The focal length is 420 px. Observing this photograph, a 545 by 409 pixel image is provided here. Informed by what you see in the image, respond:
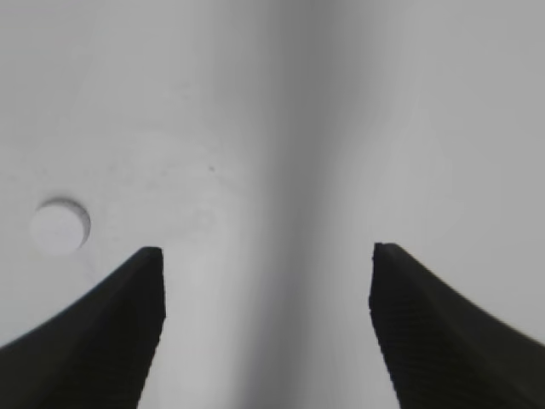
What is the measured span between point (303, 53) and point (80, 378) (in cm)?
25.4

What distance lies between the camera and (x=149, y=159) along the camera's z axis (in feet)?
0.98

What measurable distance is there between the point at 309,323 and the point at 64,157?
22.0 cm

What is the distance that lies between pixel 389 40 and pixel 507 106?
0.10 metres

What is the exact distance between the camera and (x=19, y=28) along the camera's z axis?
0.910ft

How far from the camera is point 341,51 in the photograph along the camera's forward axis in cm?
28.6

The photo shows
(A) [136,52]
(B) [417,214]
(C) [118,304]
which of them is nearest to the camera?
(C) [118,304]

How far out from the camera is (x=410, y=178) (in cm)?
30.7

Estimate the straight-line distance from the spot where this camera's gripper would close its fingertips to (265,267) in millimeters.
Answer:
201

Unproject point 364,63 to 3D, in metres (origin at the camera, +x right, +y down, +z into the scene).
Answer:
(0.062, -0.086, 0.288)

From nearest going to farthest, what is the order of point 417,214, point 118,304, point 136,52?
1. point 118,304
2. point 136,52
3. point 417,214

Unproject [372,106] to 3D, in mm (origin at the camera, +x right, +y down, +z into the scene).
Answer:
(69, -58, 295)

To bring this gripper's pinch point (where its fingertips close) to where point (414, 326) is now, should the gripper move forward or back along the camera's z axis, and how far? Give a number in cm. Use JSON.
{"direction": "back", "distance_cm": 2.9}

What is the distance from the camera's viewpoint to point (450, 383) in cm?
7.5

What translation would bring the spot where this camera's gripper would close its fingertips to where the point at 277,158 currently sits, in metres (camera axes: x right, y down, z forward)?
(0.003, -0.048, 0.180)

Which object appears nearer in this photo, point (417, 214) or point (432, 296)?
point (432, 296)

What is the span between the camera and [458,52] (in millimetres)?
289

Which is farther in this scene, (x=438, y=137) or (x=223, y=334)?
(x=223, y=334)

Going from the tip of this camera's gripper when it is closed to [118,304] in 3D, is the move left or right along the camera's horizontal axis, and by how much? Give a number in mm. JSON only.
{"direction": "left", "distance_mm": 31}

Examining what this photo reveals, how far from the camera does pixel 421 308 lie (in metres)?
0.09

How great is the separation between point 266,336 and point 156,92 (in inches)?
7.98

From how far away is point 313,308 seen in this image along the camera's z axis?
12.92 inches

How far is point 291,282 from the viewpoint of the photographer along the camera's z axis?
323mm

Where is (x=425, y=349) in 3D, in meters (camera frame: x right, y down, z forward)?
(0.031, 0.033, 0.087)

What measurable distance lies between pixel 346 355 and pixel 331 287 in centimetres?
6.1

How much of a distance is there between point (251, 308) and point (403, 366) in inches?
9.35
